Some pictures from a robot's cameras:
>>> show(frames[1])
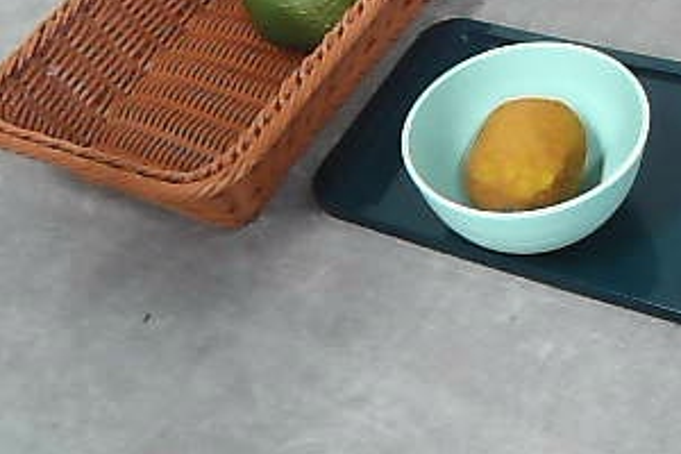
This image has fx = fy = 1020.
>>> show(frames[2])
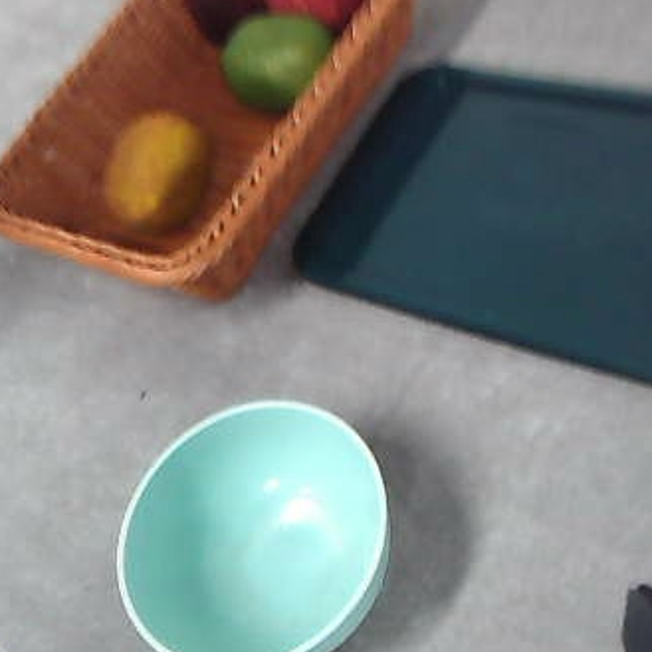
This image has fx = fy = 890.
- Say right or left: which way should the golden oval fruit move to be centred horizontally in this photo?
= right
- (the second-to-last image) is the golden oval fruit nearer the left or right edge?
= right
